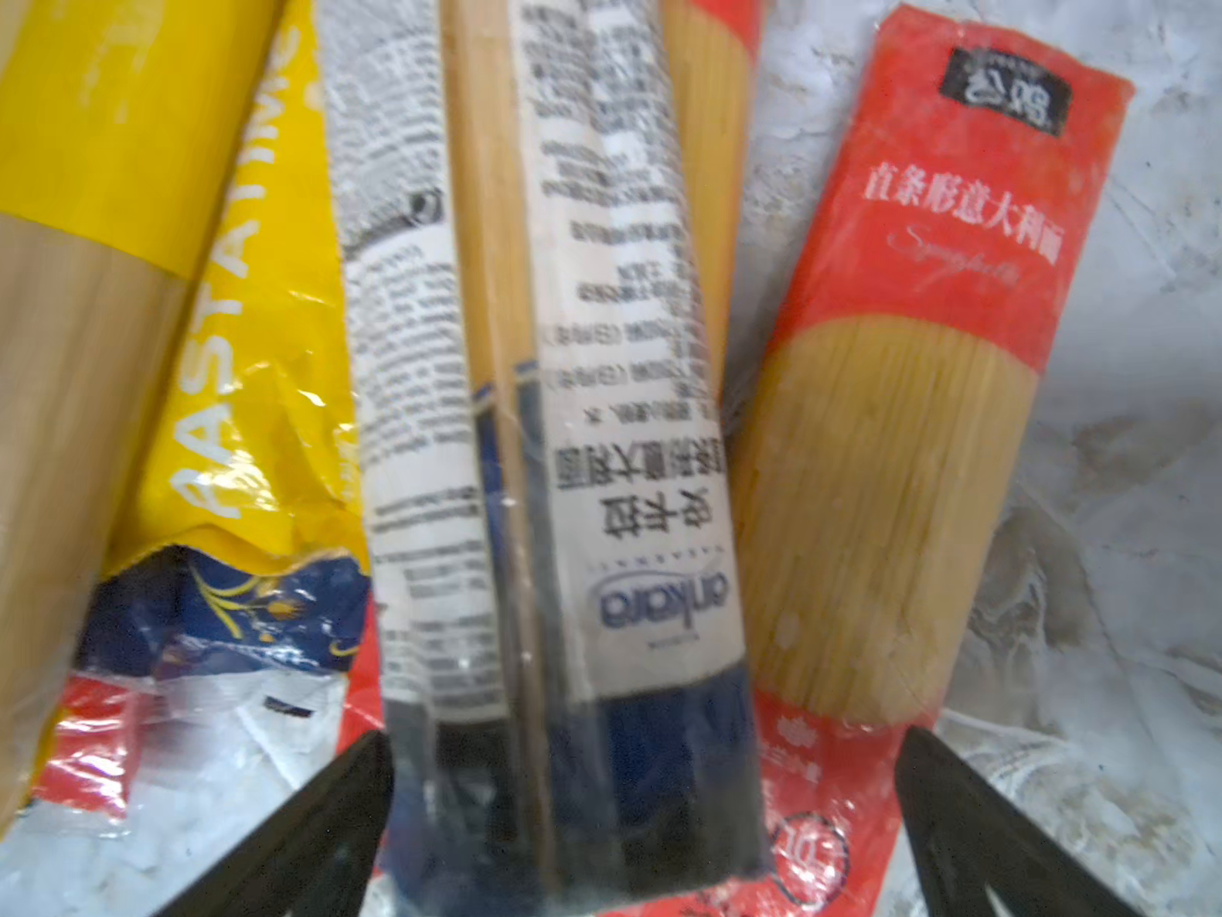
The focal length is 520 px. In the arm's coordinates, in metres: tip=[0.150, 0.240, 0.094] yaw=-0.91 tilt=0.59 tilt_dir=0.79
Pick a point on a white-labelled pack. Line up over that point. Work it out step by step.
White-labelled pack: at (557, 403)
Spot straight below the gripper: (640, 758)
Offset right in the image ≈ -0.015 m
Offset up in the image ≈ 0.060 m
Image right, in the arm's axes = (cos(yaw), sin(yaw)) = (cos(-0.91), sin(-0.91)) = (0.614, -0.790)
Image up, in the arm's axes = (-sin(yaw), cos(yaw)) = (0.790, 0.614)
Move = offset right · image right + offset up · image up = -0.015 · (0.614, -0.790) + 0.060 · (0.790, 0.614) = (0.038, 0.049) m
Target = tip + move = (0.150, 0.240) + (0.038, 0.049) = (0.188, 0.289) m
Distance to move = √(0.038² + 0.049²) = 0.062 m
Lined up before the move (within 0.02 m)? 0.062 ≥ 0.02, so no
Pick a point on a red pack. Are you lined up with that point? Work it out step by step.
Red pack: at (940, 311)
Spot straight below the gripper: (640, 758)
Offset right in the image ≈ 0.083 m
Offset up in the image ≈ 0.097 m
Image right, in the arm's axes = (cos(yaw), sin(yaw)) = (cos(-0.91), sin(-0.91)) = (0.614, -0.790)
Image up, in the arm's axes = (-sin(yaw), cos(yaw)) = (0.790, 0.614)
Move = offset right · image right + offset up · image up = 0.083 · (0.614, -0.790) + 0.097 · (0.790, 0.614) = (0.128, -0.006) m
Target = tip + move = (0.150, 0.240) + (0.128, -0.006) = (0.278, 0.234) m
Distance to move = √(0.128² + (-0.006)²) = 0.128 m
Lined up (within 0.02 m)? 0.128 ≥ 0.02, so no
